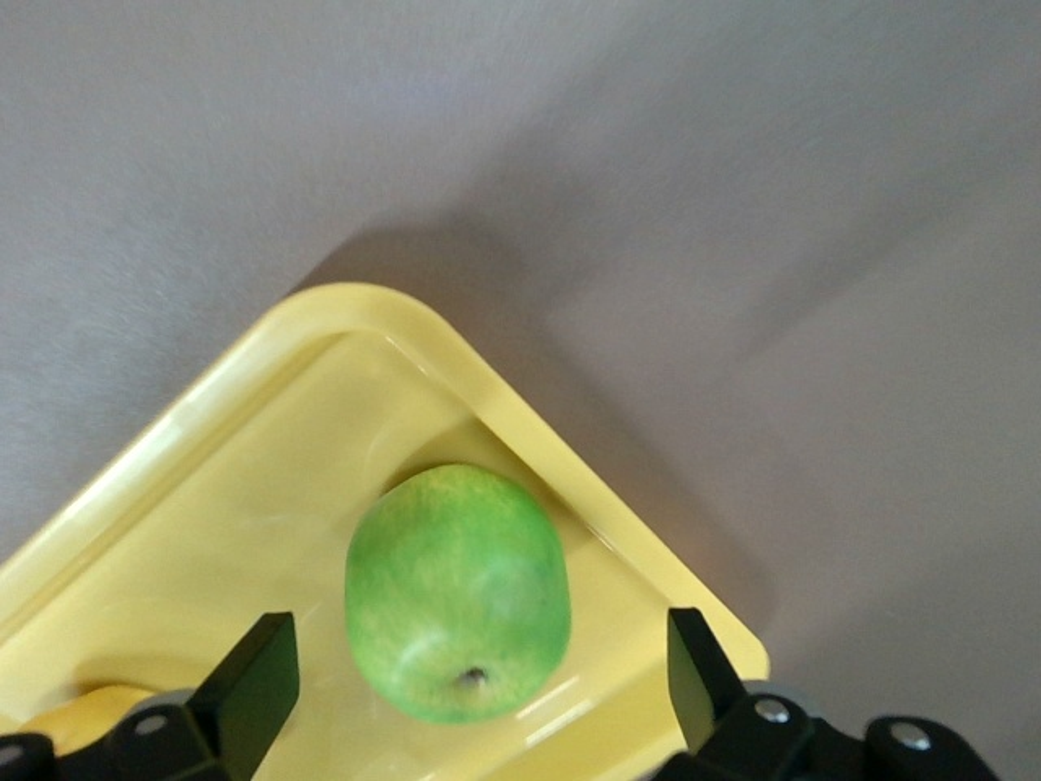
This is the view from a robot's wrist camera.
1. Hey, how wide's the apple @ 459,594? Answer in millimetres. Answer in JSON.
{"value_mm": 72}
